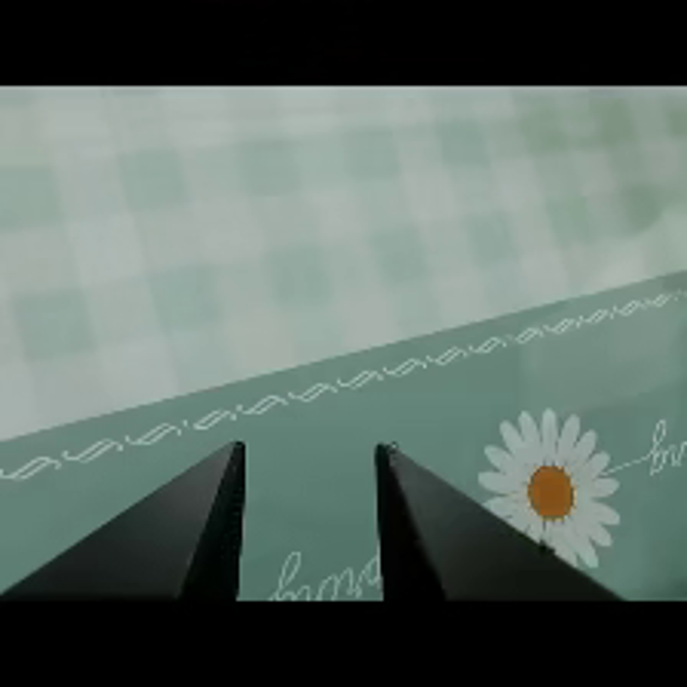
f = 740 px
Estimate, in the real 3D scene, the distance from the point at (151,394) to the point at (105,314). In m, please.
0.054 m

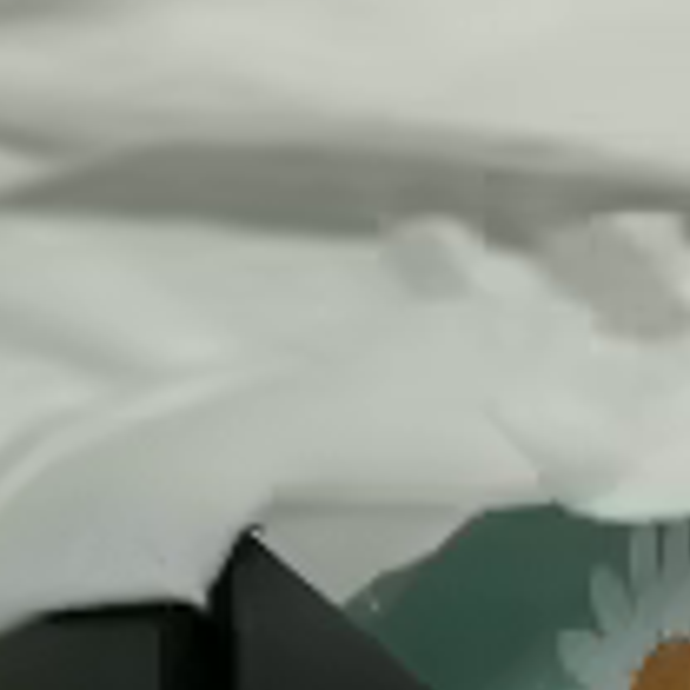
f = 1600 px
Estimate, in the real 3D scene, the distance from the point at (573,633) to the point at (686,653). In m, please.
0.058 m

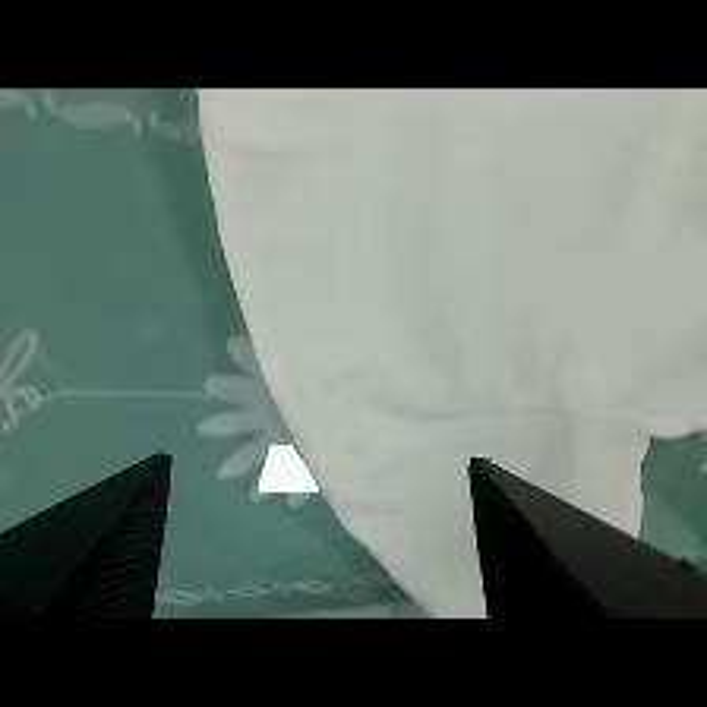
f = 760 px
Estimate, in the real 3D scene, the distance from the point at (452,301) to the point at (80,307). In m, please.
0.167 m

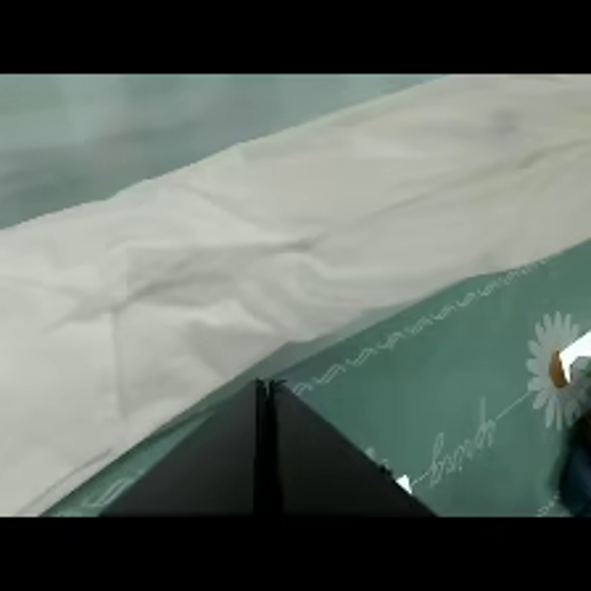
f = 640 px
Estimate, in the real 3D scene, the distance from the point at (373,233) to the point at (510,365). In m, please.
0.214 m

